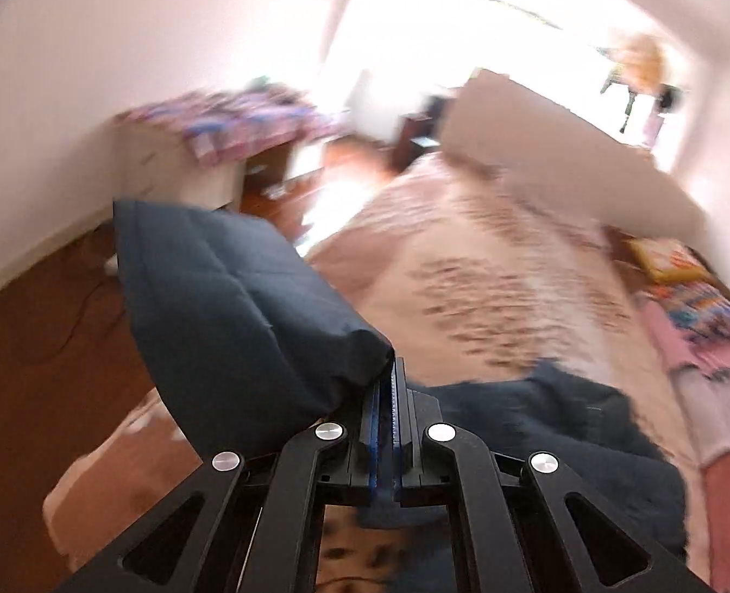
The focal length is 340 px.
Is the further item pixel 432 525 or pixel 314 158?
pixel 314 158

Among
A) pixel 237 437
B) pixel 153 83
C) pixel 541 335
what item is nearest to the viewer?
pixel 237 437

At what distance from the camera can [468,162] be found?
66.09 inches

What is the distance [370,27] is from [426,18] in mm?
626

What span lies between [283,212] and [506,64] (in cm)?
258.1

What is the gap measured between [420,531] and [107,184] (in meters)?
1.65

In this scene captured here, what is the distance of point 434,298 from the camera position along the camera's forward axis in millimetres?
614

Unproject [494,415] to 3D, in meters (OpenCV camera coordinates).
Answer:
(0.159, 0.149, 0.372)

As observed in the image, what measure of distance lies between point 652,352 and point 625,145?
1.25 metres

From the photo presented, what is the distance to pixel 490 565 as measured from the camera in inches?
1.50

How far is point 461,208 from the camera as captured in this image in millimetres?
1064

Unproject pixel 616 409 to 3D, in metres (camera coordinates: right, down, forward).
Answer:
(0.442, 0.204, 0.438)

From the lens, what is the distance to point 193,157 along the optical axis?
96.8 centimetres

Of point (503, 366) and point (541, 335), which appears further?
point (541, 335)

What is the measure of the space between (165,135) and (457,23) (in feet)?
9.77

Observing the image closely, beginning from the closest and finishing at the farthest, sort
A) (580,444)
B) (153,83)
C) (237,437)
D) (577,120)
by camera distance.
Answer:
(237,437) → (580,444) → (153,83) → (577,120)

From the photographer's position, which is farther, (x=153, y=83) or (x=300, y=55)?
(x=300, y=55)

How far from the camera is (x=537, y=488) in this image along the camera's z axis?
55 millimetres

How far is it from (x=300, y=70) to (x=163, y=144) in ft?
5.08

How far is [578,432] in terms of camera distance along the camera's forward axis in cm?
39.8

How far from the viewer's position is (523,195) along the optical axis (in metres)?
1.44

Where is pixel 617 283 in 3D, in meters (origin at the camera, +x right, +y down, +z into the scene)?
(1.041, -0.049, 1.086)

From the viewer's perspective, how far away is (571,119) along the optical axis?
4.364 feet
